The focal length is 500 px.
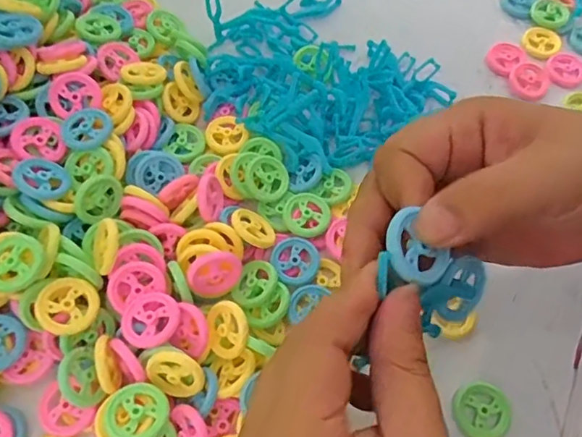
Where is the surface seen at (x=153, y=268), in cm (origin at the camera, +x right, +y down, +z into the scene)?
(-7.5, 2.7, 27.3)

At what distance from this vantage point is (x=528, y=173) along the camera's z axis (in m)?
0.182

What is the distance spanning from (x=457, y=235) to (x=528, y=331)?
243mm

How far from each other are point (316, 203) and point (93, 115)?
147 millimetres

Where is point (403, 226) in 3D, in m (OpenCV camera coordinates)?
(0.043, 0.003, 0.190)

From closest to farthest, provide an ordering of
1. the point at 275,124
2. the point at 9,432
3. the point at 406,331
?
the point at 406,331 → the point at 9,432 → the point at 275,124

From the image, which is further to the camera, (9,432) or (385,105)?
(385,105)

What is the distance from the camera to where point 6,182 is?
0.275 meters

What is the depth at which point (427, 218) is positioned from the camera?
187 mm

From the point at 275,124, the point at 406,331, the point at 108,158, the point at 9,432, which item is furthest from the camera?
the point at 275,124

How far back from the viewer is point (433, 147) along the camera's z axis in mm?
203

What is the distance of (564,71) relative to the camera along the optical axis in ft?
1.255

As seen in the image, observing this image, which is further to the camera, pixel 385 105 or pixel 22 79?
pixel 385 105

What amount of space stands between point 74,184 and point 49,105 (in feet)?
0.185

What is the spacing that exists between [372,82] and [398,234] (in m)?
0.194

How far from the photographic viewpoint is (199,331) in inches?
10.42

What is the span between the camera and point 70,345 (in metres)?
0.258

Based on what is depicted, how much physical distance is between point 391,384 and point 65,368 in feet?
0.552

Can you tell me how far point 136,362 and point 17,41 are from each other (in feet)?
0.666

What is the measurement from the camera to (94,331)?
0.267m

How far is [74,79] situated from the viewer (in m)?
0.308

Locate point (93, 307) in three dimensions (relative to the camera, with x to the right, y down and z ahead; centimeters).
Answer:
(-10.3, 4.6, 26.3)

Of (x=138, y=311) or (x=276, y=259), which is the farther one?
(x=276, y=259)
